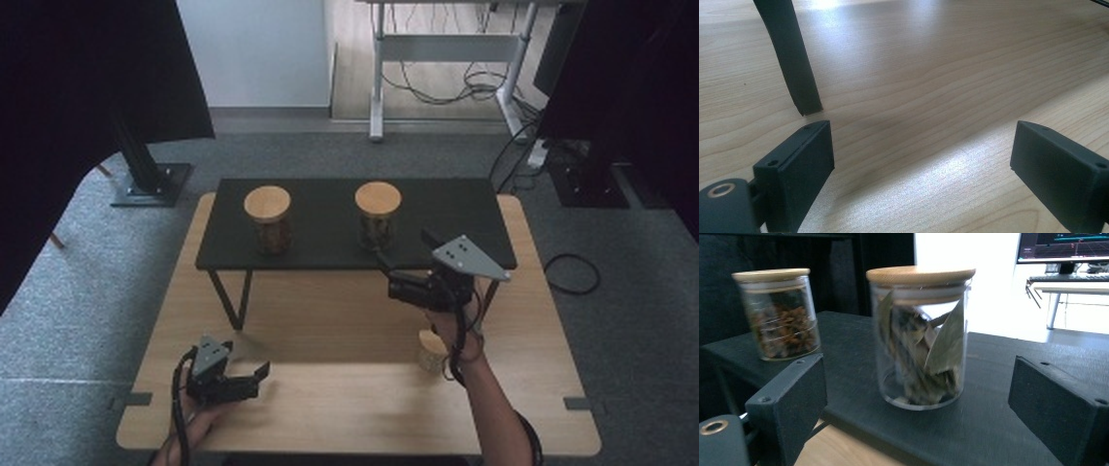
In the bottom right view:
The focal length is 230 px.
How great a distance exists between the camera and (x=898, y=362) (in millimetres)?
141

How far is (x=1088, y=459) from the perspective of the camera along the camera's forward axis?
65mm

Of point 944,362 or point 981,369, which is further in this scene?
point 981,369

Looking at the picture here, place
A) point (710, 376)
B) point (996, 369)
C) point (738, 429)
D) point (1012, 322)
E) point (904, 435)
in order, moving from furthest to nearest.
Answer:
point (1012, 322) > point (710, 376) > point (996, 369) > point (904, 435) > point (738, 429)

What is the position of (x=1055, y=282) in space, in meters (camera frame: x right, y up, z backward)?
(0.862, 0.381, -1.315)

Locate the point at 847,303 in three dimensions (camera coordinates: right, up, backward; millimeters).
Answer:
(-398, 324, -1593)

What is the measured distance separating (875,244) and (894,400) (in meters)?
1.496

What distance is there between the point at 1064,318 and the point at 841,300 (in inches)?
65.46

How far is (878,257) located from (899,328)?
1.490 meters

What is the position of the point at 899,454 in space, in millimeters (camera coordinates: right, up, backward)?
(-2, -57, -122)

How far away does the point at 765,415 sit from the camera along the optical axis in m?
0.060

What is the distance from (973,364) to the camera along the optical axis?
204mm

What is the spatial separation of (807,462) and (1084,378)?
393 mm

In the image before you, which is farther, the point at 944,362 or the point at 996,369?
the point at 996,369

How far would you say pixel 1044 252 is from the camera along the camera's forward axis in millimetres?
1460

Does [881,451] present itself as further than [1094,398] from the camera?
Yes

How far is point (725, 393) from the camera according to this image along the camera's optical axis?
28.9 centimetres

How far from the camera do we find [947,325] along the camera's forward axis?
135 millimetres

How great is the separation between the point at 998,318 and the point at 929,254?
704mm

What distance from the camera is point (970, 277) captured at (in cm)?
12.9

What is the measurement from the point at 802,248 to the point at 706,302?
0.546 m

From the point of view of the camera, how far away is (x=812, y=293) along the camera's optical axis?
1359 millimetres

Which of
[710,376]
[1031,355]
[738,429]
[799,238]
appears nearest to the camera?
[738,429]
